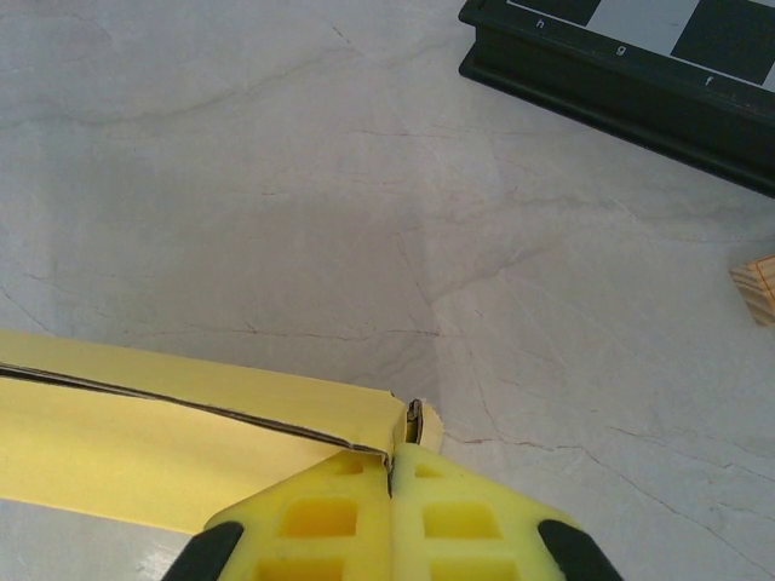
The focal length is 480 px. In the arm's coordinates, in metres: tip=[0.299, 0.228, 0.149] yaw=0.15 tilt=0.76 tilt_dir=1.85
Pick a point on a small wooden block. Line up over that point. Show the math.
Small wooden block: at (756, 288)
Spot straight below the gripper: (426, 451)
Offset right in the picture: about 0.153 m
Offset up in the picture: about 0.069 m
Picture right, in the arm's axes = (cos(yaw), sin(yaw)) = (cos(0.15), sin(0.15)) = (0.989, 0.149)
Picture up, in the arm's axes = (-sin(yaw), cos(yaw)) = (-0.149, 0.989)
Move = offset right * picture right + offset up * picture up = 0.153 * (0.989, 0.149) + 0.069 * (-0.149, 0.989) = (0.141, 0.091) m
Goal = tip + move = (0.299, 0.228) + (0.141, 0.091) = (0.440, 0.319) m
Distance to move = sqrt(0.141^2 + 0.091^2) = 0.168 m
Lined up to begin with (within 0.02 m)? 0.168 >= 0.02, so no
